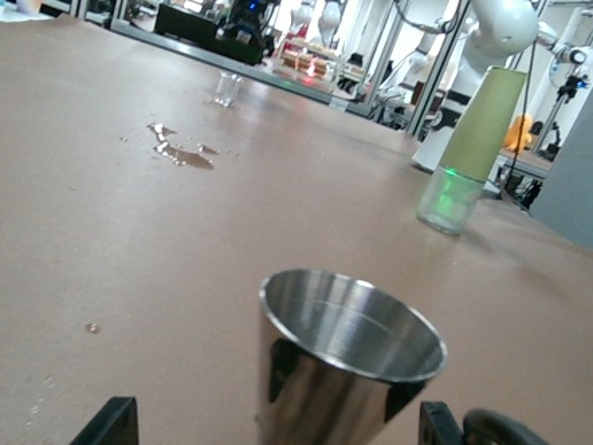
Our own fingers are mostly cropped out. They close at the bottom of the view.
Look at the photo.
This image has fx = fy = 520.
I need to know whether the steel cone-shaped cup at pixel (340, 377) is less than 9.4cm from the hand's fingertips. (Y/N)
Y

